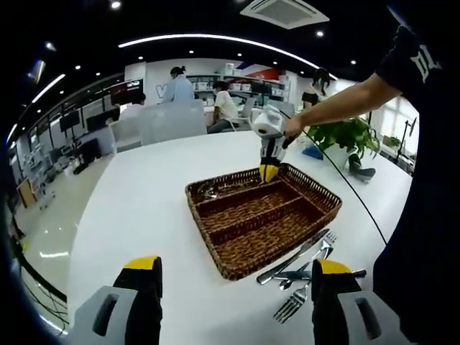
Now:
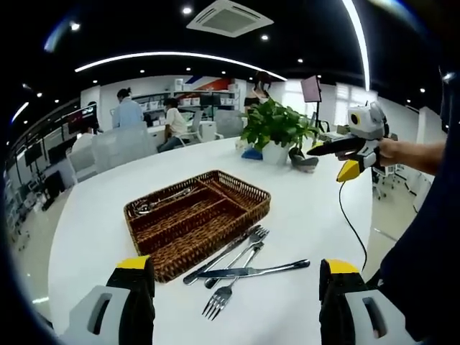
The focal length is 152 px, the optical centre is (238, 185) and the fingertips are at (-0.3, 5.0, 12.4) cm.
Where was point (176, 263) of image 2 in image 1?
[250, 259]
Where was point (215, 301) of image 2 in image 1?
[290, 304]
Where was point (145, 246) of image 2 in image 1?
[215, 236]
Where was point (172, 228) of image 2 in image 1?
[250, 220]
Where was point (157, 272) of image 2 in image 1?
[226, 268]
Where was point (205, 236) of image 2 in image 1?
[280, 233]
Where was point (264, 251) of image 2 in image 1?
[333, 256]
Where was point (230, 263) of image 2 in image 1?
[302, 265]
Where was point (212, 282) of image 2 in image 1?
[288, 284]
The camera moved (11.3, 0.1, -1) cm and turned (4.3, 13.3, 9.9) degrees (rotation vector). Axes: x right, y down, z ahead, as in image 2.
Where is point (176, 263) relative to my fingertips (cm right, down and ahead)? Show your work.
In image 1: (250, 259)
Lens distortion: too large to triangulate
Depth ~ 22.9 cm
Right of the camera ~ -11.1 cm
Down from the camera ~ 13.9 cm
Offset = (right, down, depth) - fingertips = (-11.1, 13.9, 22.9) - (-0.3, 5.0, 12.4) = (-10.8, 8.9, 10.5) cm
Between the fingers? no
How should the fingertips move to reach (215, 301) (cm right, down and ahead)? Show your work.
In image 1: (290, 304)
Lens distortion: too large to triangulate
Depth ~ 19.6 cm
Right of the camera ~ -3.8 cm
Down from the camera ~ 19.2 cm
Offset = (right, down, depth) - fingertips = (-3.8, 19.2, 19.6) - (-0.3, 5.0, 12.4) = (-3.5, 14.2, 7.2) cm
Between the fingers? no
